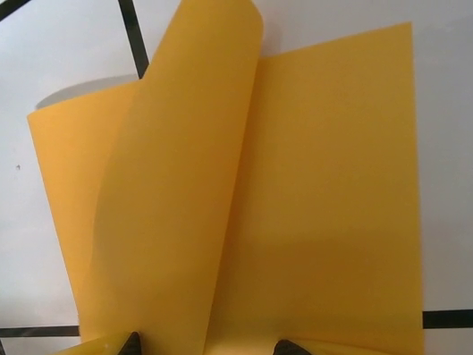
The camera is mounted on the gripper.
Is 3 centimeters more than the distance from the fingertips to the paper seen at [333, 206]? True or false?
False
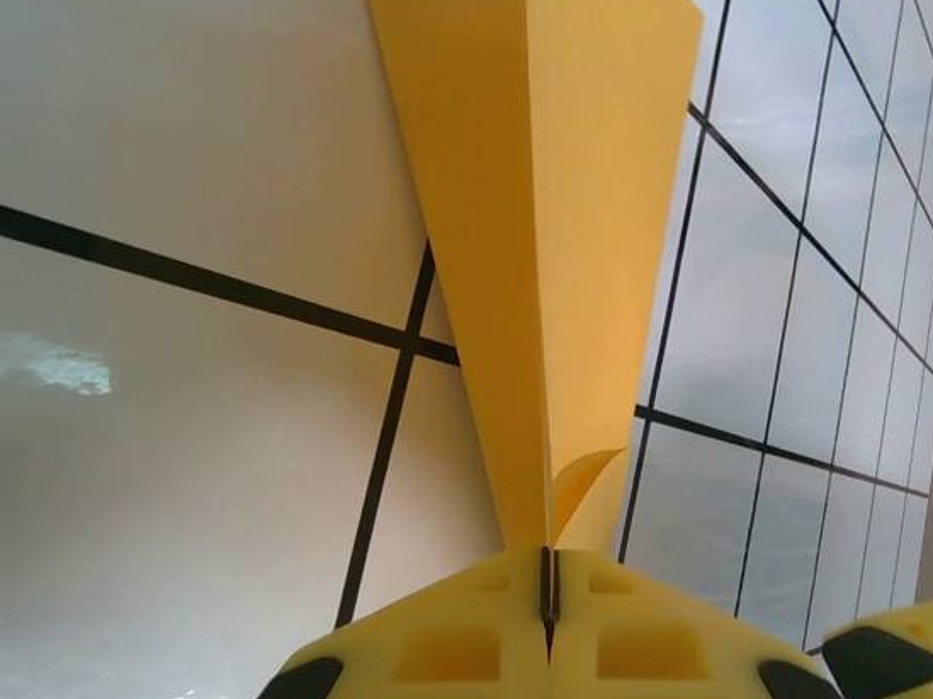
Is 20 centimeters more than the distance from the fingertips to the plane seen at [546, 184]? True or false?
True
